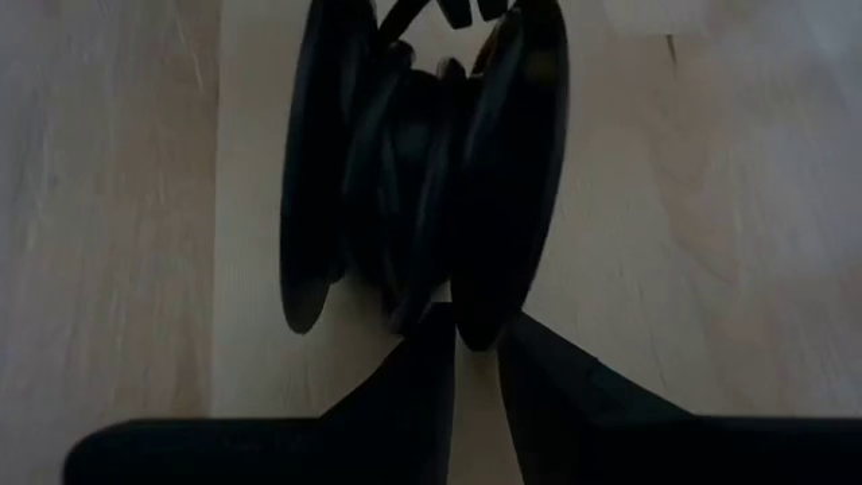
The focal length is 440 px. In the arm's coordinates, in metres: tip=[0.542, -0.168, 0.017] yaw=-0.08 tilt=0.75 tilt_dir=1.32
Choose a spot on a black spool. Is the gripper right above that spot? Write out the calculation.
Black spool: pixel (419, 175)
Going straight down, the gripper lands at: (474, 322)
Gap right in the image: about -0.019 m
Gap up in the image: about 0.017 m
Image right, in the arm's axes = (cos(yaw), sin(yaw)) = (cos(-0.08), sin(-0.08)) = (0.997, -0.080)
Image up, in the arm's axes = (-sin(yaw), cos(yaw)) = (0.080, 0.997)
Move = gap right * image right + gap up * image up = -0.019 * (0.997, -0.080) + 0.017 * (0.080, 0.997) = (-0.018, 0.018) m
Goal = tip + move = (0.542, -0.168) + (-0.018, 0.018) = (0.524, -0.150) m
Distance to move = sqrt((-0.018)^2 + 0.018^2) = 0.025 m
Lined up (within 0.02 m)? 0.025 >= 0.02, so no
